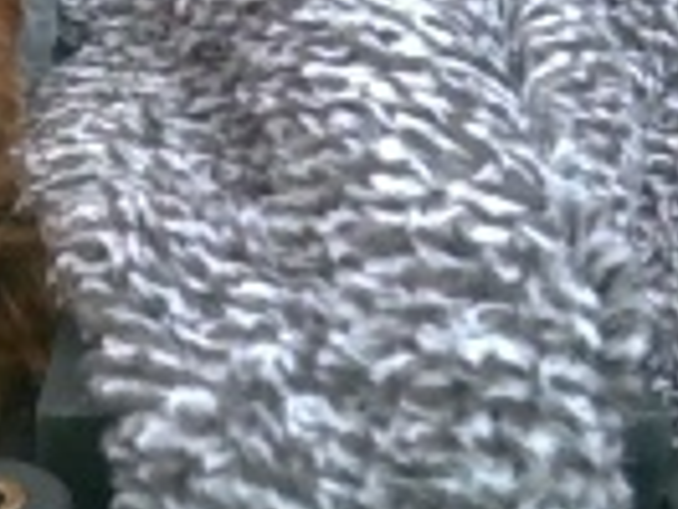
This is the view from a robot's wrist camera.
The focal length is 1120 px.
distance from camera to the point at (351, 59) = 0.086 m
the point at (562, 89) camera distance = 0.091 m
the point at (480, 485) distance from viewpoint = 0.072 m
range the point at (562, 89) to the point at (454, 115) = 0.012 m
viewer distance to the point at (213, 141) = 0.087 m
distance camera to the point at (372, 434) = 0.073 m
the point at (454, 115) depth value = 0.084 m
